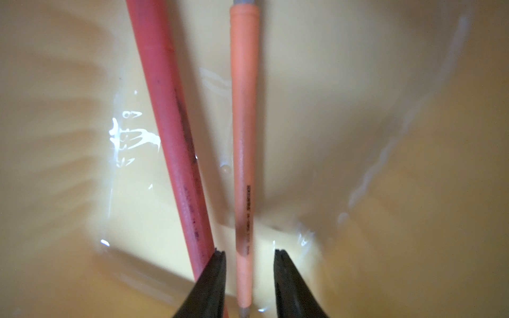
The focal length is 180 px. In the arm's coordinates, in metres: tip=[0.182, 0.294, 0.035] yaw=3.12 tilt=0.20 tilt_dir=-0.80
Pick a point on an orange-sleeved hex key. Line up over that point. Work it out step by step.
Orange-sleeved hex key: at (244, 12)
Going straight down, the gripper lands at: (254, 247)
Offset right in the image ≈ -0.004 m
Offset up in the image ≈ 0.105 m
Image right, in the arm's axes = (cos(yaw), sin(yaw)) = (cos(3.12), sin(3.12)) = (-1.000, 0.022)
Image up, in the arm's axes = (-sin(yaw), cos(yaw)) = (-0.022, -1.000)
Move = offset right * image right + offset up * image up = -0.004 * (-1.000, 0.022) + 0.105 * (-0.022, -1.000) = (0.002, -0.105) m
Target = tip + move = (0.182, 0.294) + (0.002, -0.105) = (0.184, 0.189) m
Distance to move = sqrt(0.002^2 + (-0.105)^2) = 0.105 m
Already lined up (within 0.02 m)? 0.105 >= 0.02, so no
